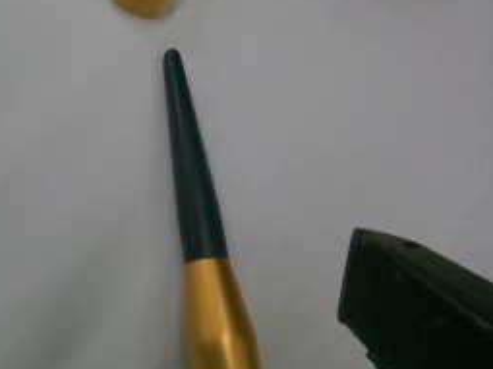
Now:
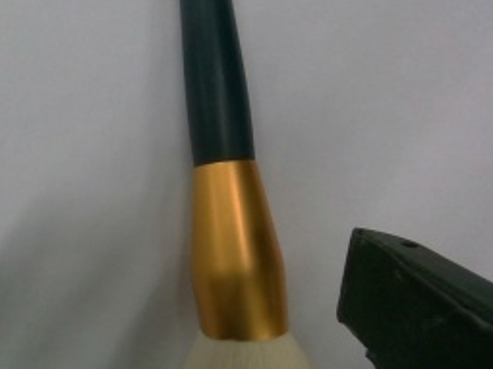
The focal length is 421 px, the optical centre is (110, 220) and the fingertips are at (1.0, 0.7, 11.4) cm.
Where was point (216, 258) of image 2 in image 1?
[203, 330]
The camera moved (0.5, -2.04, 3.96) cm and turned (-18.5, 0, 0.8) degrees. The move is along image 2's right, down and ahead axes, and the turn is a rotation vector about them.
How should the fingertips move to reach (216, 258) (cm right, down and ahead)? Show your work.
In image 1: (203, 330)
Lens distortion: small
Corrected for the turn = (203, 330) rotated by (18.5, 0, -0.8) degrees = (201, 190)
Disparity in y = 190 − 258 = -68 px
Pixels from centre = 190 − 220 = -30 px
Depth = (focal length × move down − pixels from centre × move ahead) / disparity = (421 × (-2.04) − (-30) × 3.96) / (-68) = (-858.84 − (-118.8)) / (-68) = -740.04 / (-68) = 10.9 cm
Right of the camera = (x − centre x) × depth / focal length = (216 − 110) × 10.9 / 421 = 2.7 cm
Down from the camera = (y − centre y) × depth / focal length = (258 − 220) × 10.9 / 421 = 1.0 cm
Offset = (right, down, depth) − fingertips = (2.7, 1.0, 10.9) − (1.0, 0.7, 11.4) = (1.7, 0.3, -0.5) cm
Is that point where the fingertips would close? yes
